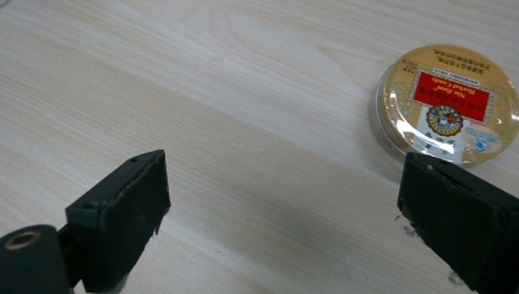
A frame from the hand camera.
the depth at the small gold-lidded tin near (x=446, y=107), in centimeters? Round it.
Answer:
It's roughly 14 cm from the lens.
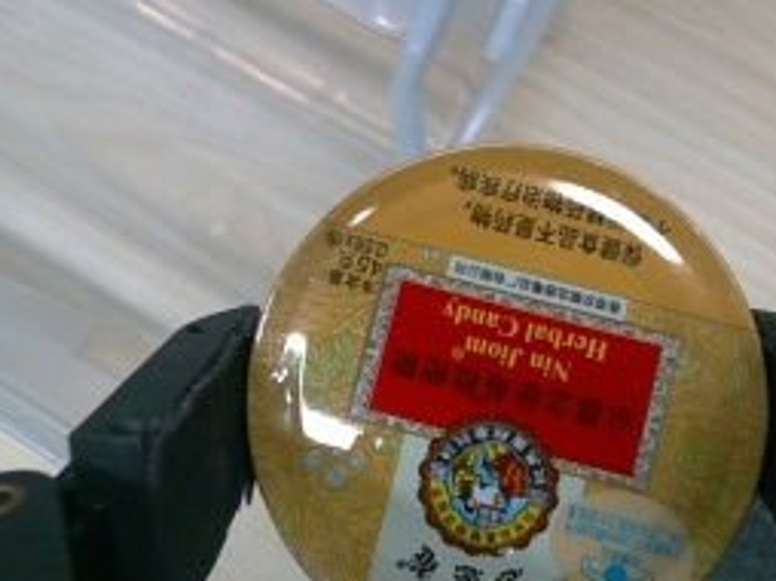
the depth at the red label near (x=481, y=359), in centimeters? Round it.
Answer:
It's roughly 8 cm from the lens.
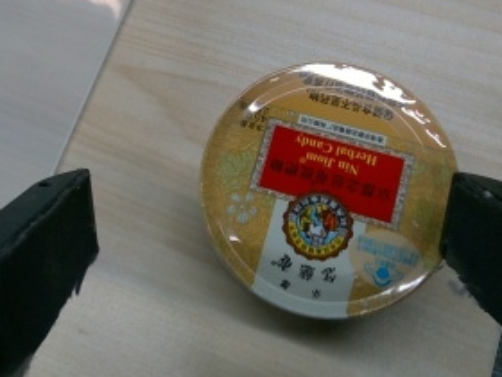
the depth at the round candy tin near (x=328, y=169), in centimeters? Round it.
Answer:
It's roughly 11 cm from the lens.
